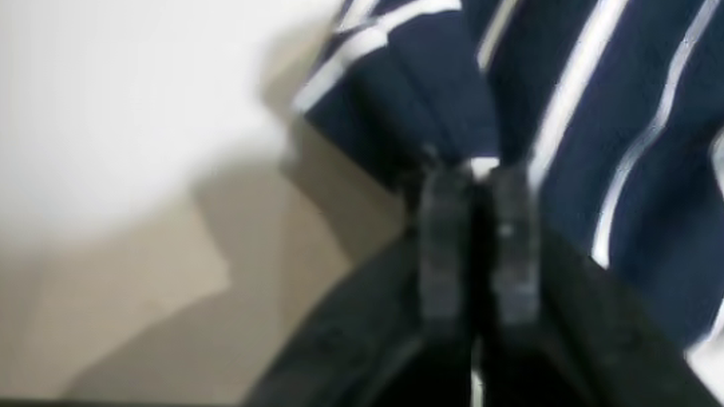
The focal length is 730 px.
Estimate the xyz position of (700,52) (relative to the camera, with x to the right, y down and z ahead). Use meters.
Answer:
(0.075, -0.033, 0.154)

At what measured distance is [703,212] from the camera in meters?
0.155

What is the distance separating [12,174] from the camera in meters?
0.174

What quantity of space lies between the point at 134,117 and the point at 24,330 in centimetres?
5.5

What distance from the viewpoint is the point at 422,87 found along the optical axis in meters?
0.136

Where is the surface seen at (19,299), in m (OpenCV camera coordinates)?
(-0.075, 0.022, 0.177)

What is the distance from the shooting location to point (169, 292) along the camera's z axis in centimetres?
17.6

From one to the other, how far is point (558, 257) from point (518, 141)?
0.207 feet

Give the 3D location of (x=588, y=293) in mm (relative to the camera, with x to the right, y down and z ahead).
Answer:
(28, 11, 85)

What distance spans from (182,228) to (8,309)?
0.043 metres

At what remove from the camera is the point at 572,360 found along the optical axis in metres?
0.077

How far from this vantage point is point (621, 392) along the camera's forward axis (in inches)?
2.68

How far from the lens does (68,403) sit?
17.9 centimetres

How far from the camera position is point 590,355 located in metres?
0.074

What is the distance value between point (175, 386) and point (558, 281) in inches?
4.61

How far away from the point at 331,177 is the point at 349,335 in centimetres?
9.0

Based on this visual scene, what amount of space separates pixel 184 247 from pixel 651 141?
0.108 m

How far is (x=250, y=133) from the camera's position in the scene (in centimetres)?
17.2
